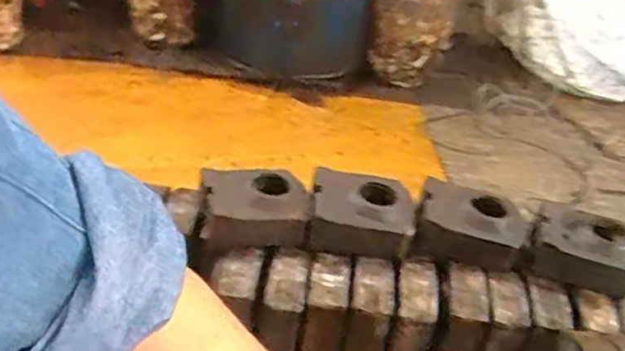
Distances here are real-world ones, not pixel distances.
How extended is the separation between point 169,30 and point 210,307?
2338 mm

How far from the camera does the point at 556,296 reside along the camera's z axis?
3.638 feet

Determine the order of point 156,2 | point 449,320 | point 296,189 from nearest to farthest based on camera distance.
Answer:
1. point 449,320
2. point 296,189
3. point 156,2

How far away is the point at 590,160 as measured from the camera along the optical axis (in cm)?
212.4

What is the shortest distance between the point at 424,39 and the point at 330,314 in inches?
59.79

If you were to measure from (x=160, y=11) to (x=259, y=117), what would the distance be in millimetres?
697

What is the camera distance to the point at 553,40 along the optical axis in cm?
259.5

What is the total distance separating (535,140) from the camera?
216.1 centimetres

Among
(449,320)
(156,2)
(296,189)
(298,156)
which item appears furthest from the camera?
(156,2)

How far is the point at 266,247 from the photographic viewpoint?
110.3cm

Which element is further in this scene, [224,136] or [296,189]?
[224,136]

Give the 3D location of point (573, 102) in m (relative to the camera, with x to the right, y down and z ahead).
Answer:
(1.082, -0.302, 2.687)

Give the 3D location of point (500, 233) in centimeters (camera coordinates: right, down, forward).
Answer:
(33.4, 10.3, 114.3)

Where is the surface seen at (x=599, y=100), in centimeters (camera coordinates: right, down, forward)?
(114.6, -29.8, 259.1)

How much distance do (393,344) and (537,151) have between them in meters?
1.251

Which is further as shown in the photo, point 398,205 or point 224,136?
point 224,136

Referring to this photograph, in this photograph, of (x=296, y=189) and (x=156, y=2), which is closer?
(x=296, y=189)

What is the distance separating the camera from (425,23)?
7.628 ft

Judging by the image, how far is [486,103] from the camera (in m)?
2.371

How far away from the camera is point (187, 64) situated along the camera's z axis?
8.427 ft

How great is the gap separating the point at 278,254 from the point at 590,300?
21.32 inches

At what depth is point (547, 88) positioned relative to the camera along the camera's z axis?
100.63 inches
